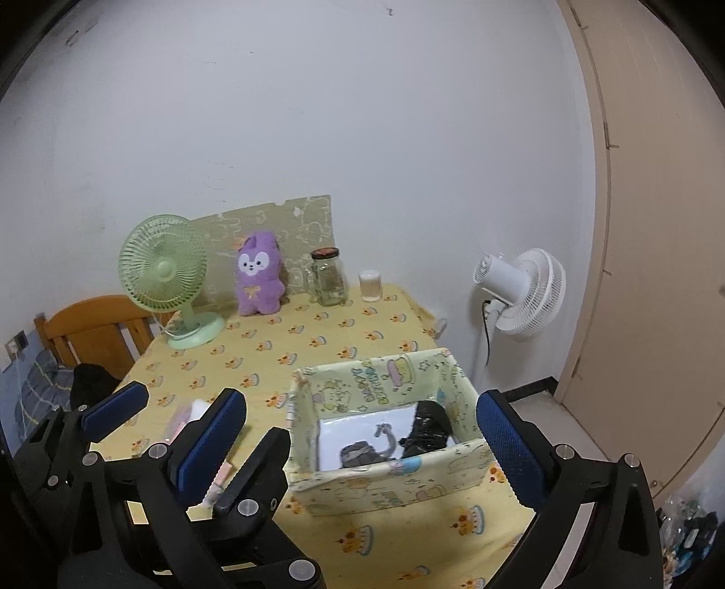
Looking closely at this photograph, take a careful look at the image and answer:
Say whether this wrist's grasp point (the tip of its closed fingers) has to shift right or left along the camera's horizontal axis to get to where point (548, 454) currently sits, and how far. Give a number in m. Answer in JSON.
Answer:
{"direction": "right", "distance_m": 0.055}

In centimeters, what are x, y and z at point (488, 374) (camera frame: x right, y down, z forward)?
(55.3, 27.1, 109.7)

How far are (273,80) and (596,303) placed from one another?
140.9cm

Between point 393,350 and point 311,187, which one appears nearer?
point 393,350

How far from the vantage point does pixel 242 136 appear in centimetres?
60.7

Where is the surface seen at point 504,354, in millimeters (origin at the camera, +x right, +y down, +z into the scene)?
(606, 179, 1062)

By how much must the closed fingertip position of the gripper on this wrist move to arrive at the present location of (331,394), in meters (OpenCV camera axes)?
(-0.038, 0.068, 0.213)

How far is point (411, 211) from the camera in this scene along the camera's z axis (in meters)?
0.767

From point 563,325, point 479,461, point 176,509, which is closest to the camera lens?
point 176,509

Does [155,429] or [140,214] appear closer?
[155,429]

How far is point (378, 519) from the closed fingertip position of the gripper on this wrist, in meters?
0.210

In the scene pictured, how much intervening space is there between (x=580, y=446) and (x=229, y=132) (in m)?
1.809

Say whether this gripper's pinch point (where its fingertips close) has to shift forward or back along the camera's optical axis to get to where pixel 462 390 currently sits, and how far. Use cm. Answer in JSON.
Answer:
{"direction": "forward", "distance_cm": 15.5}

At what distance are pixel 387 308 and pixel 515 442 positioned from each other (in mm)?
616

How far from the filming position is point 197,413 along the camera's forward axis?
31.1 cm

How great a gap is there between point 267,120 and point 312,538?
0.871 meters

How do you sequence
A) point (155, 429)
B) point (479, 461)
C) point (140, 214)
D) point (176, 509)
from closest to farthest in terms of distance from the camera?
point (176, 509)
point (479, 461)
point (155, 429)
point (140, 214)

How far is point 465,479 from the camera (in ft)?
0.762

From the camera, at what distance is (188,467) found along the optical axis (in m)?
0.062

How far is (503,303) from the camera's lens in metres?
0.751

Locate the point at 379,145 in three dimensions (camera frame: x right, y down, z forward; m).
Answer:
(0.053, -0.459, 0.674)

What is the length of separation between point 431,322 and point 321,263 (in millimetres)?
432

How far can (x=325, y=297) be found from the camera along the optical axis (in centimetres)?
72.3

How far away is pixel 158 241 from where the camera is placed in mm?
450

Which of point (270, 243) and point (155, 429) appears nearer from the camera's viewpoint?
point (155, 429)

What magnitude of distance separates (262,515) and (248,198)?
2.563 ft

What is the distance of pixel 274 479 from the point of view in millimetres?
84
